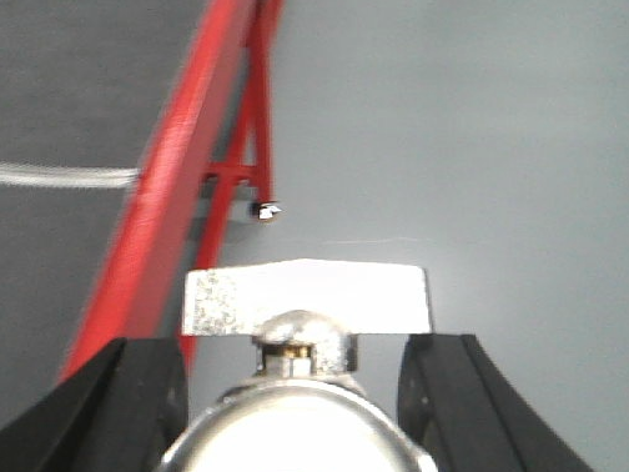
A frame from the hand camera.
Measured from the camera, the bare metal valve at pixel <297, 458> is 0.3 feet away.
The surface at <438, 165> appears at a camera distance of 5.7 feet.
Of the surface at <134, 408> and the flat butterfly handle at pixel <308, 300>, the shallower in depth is the surface at <134, 408>.
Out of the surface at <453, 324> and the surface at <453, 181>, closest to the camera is the surface at <453, 324>.
